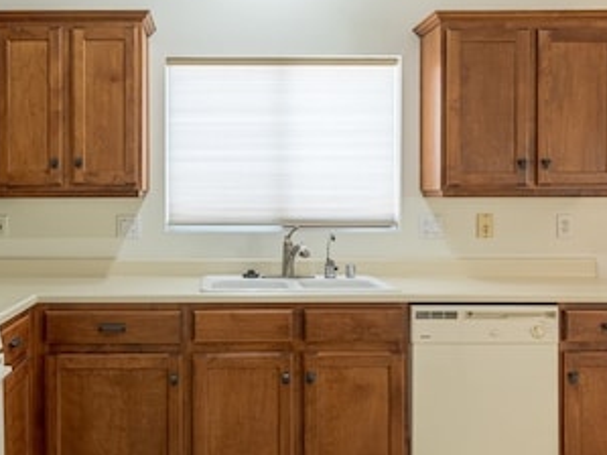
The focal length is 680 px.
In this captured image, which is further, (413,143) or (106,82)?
(413,143)

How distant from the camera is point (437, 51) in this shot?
3236mm

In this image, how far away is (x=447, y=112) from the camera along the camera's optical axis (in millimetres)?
3172

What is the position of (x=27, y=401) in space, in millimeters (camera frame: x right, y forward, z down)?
(-1077, 2532, 677)

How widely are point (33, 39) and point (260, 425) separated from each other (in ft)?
6.43

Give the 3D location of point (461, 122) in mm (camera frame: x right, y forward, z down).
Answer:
(700, 3189, -477)

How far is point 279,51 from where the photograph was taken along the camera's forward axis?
11.1 ft

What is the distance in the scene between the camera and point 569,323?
2.98 m

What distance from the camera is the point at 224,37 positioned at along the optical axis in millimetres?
3341

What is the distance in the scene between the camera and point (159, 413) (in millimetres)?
2751

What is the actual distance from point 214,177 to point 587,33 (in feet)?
5.99

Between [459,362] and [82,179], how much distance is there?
1.80m

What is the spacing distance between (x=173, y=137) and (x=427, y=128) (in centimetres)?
125

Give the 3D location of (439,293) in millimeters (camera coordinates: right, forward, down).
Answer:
(543, 2899, 268)

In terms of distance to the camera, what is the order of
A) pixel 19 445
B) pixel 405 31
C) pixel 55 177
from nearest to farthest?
pixel 19 445
pixel 55 177
pixel 405 31

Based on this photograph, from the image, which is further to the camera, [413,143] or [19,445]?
[413,143]

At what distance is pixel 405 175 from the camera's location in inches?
137

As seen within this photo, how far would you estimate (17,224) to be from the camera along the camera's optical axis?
3.21 m

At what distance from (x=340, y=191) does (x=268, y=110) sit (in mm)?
544

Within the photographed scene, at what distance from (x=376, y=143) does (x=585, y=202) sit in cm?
107

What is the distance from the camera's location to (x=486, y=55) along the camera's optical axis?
10.4ft

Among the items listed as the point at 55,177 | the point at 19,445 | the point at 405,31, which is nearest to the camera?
the point at 19,445
